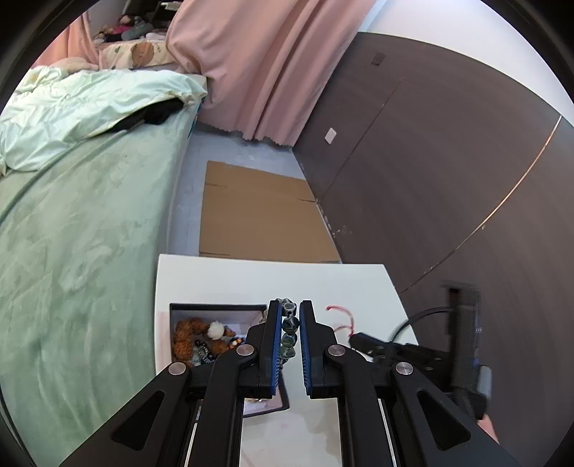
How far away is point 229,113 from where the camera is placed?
128.7 centimetres

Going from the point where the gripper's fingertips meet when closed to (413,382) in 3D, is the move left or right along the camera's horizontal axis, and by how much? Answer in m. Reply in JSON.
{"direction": "right", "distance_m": 0.042}

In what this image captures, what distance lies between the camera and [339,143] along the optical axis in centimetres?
117.7

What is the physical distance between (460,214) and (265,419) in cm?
77.5

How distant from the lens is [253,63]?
3.297 feet

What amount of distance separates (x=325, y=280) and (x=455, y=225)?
22.04 inches

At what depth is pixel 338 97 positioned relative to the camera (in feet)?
3.856

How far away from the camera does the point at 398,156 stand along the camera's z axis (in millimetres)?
814

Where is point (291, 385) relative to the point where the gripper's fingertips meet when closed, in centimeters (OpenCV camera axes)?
(0.4, 13.5, 11.0)

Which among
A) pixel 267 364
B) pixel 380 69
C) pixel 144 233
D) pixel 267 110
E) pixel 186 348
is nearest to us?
pixel 267 364

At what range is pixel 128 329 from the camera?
0.651ft

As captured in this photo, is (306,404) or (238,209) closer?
(306,404)

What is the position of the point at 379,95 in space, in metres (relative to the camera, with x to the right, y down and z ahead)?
(0.472, -0.804, 0.877)

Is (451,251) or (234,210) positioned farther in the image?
(234,210)

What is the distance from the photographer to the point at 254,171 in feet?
4.298

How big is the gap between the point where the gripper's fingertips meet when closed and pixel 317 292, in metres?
0.228

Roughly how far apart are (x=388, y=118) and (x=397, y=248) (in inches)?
24.49

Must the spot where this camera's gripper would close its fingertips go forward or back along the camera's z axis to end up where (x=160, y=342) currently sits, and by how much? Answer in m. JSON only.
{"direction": "forward", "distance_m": 0.076}

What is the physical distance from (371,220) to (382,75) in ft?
2.706

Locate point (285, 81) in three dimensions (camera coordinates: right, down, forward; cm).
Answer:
(-2.1, -111.2, 115.1)

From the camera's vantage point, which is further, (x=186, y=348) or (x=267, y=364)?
(x=186, y=348)

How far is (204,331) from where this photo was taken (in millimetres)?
212

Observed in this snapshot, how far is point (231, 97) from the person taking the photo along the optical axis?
1.182 metres

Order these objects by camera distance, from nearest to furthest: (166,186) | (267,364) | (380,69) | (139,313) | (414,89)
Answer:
(267,364)
(139,313)
(166,186)
(414,89)
(380,69)

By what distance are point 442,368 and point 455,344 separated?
3.7 centimetres

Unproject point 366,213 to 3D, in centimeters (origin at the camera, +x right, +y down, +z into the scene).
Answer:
(36.3, -16.9, 98.5)

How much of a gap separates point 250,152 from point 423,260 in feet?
4.237
